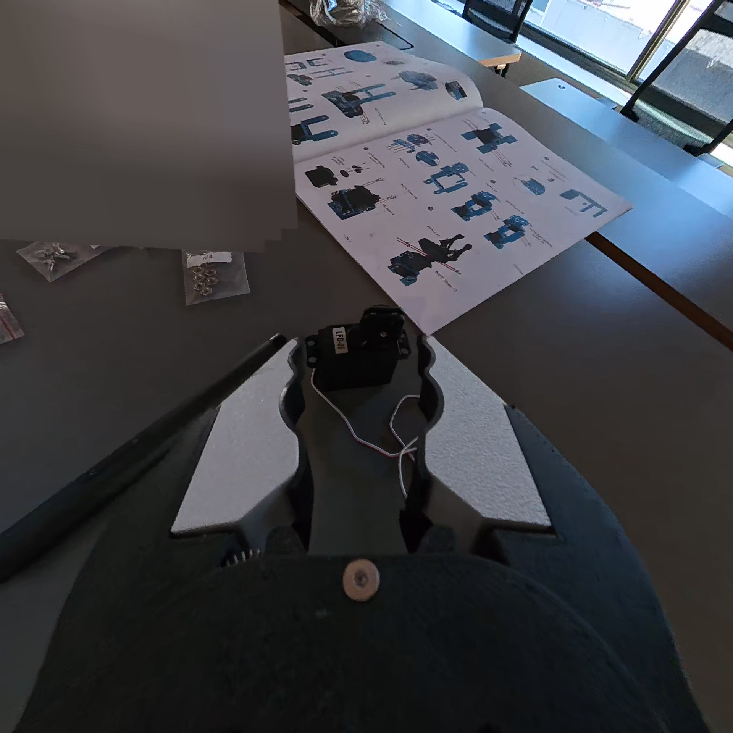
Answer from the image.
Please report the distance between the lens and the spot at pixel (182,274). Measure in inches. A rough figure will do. 8 inches.
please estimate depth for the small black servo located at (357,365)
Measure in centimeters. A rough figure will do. 16 centimeters.
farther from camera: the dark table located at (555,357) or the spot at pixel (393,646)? The dark table located at (555,357).
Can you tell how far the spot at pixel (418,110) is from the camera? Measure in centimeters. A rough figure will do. 34 centimeters.
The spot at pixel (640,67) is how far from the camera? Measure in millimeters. 2272 millimeters.
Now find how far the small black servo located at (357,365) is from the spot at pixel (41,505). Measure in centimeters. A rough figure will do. 15 centimeters.
